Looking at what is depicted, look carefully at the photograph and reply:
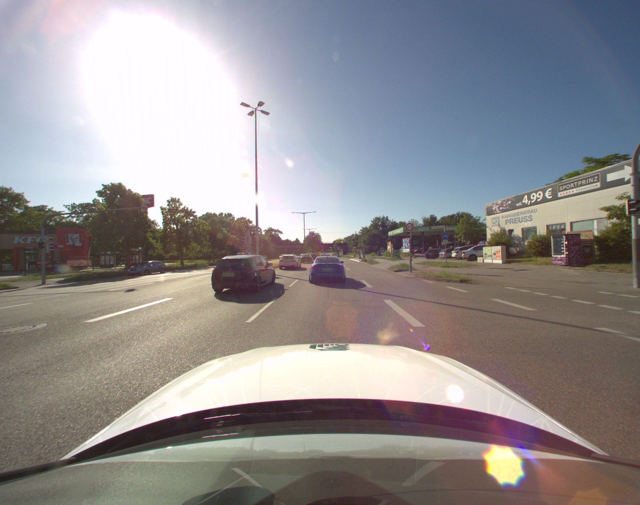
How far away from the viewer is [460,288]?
9913mm

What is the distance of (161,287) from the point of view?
12.5 m

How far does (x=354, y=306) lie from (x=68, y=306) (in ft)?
29.8

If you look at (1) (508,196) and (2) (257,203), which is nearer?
(2) (257,203)

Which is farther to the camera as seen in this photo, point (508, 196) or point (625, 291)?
point (508, 196)

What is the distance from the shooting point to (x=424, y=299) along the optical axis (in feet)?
25.5

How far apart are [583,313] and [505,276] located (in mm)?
8121

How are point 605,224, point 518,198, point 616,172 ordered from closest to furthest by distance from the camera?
point 616,172
point 605,224
point 518,198

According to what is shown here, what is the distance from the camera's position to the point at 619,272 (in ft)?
39.3

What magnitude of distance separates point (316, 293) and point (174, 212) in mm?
44419

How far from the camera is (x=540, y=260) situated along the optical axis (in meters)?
17.2

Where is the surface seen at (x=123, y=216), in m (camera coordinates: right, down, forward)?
(-24.99, -4.51, 31.58)

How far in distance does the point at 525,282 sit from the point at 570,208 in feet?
46.6

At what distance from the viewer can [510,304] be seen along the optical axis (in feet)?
22.0

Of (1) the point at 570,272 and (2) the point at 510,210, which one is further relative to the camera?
(2) the point at 510,210

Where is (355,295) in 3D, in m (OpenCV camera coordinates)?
(1.31, 1.56, 8.85)

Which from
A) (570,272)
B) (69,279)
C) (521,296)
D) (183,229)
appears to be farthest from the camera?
(183,229)

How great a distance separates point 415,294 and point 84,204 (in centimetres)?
7906

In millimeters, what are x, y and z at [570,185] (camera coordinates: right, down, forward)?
(19651, -5159, 18560)

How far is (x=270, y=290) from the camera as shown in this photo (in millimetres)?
10405

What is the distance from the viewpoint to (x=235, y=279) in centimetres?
863

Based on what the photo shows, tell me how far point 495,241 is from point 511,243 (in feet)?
4.06

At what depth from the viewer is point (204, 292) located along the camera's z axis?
1022 centimetres
